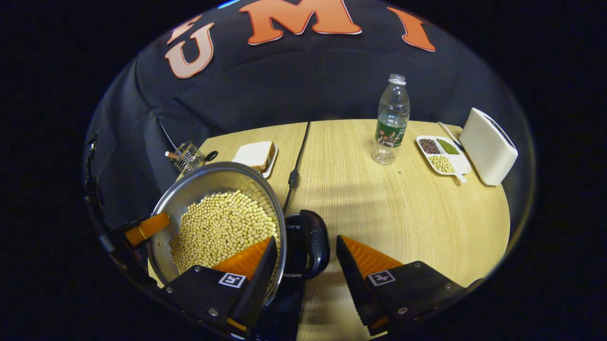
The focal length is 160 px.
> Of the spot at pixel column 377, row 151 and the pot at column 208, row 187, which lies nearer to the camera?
The pot at column 208, row 187 is closer to the camera.
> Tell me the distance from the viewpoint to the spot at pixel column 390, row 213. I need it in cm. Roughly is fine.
It's about 24 cm away.
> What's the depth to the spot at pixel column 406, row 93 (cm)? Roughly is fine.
Maybe 19 cm.
